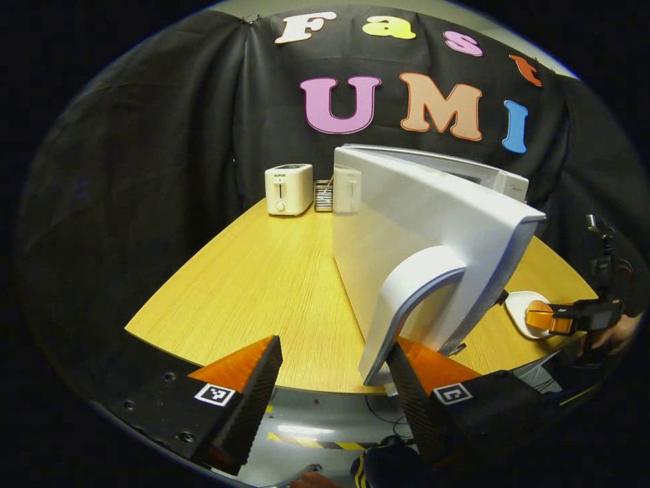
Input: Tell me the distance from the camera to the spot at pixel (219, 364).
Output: Approximately 93 mm.
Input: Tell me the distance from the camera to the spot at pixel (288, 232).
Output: Approximately 529 mm.
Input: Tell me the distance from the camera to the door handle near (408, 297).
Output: Approximately 91 mm.
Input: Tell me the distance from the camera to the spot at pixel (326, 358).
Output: Approximately 219 mm.
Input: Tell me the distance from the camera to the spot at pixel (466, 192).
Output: Approximately 87 mm.
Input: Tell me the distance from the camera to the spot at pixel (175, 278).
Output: Approximately 350 mm.
